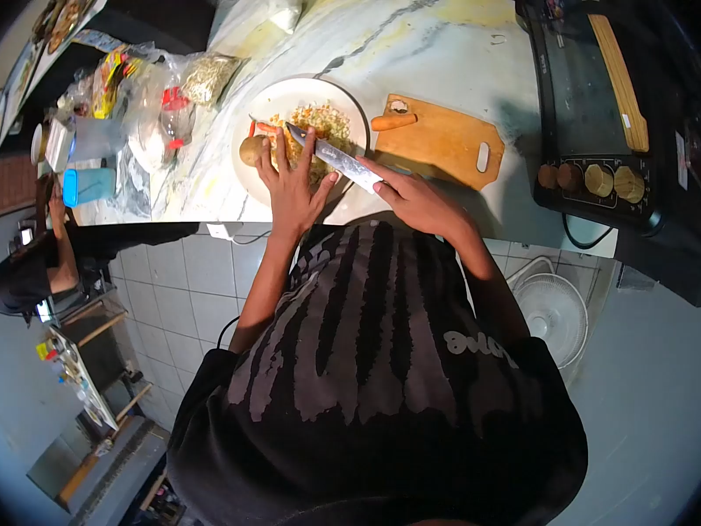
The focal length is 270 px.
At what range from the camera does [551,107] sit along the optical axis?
33.0 centimetres

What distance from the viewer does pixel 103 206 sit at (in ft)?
1.780

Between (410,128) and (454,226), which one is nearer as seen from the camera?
(454,226)

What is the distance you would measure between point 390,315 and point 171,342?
2326mm

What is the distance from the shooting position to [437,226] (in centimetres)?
31.8

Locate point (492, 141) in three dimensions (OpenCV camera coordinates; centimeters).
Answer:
(26.1, -22.4, 40.9)

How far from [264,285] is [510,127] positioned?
21.28 inches

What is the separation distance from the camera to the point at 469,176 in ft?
1.435

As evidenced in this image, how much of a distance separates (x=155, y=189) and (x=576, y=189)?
33.51 inches

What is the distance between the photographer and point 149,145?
1.405 feet

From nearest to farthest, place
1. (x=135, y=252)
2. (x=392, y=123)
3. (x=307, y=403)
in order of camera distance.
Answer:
1. (x=307, y=403)
2. (x=392, y=123)
3. (x=135, y=252)

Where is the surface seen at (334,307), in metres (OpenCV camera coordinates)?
(-0.015, 0.043, 0.258)

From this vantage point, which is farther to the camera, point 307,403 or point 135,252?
point 135,252

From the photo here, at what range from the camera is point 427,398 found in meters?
0.172

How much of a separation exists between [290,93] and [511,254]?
1381 mm

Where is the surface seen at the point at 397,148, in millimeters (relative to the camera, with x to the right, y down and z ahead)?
(83, -198, 433)

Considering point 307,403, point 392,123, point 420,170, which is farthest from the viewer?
point 420,170

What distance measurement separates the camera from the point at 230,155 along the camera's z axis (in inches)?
18.55

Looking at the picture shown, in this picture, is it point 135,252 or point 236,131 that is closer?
point 236,131

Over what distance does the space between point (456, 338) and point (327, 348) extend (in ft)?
0.377

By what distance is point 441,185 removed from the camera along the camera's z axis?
454 mm

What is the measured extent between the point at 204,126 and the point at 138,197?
273mm

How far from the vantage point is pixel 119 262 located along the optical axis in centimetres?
168.9
